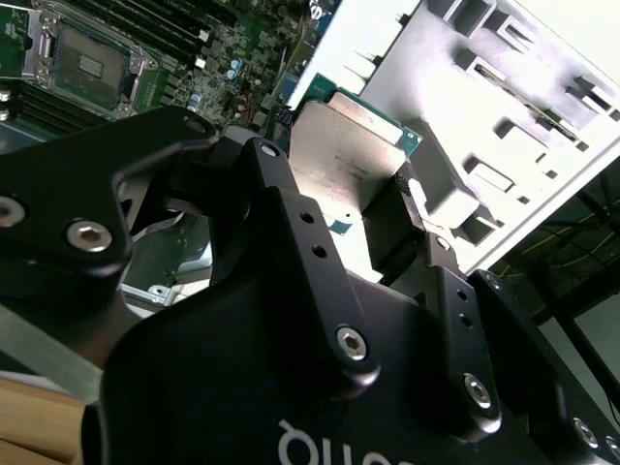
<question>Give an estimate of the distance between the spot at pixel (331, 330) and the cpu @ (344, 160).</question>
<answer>9.2 centimeters</answer>
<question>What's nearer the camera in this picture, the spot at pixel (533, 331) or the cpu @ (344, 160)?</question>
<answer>the spot at pixel (533, 331)</answer>
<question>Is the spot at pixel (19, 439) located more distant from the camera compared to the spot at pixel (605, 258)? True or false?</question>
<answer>false</answer>
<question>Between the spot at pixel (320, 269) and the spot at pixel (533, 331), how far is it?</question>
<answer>7.4 centimeters</answer>
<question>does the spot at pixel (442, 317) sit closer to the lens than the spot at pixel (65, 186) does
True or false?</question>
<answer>false</answer>
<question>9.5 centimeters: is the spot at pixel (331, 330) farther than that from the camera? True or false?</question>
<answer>false</answer>
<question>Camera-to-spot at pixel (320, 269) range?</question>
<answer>7.8 centimeters</answer>
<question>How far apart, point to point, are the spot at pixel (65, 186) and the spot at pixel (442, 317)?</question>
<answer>8.4 centimeters</answer>
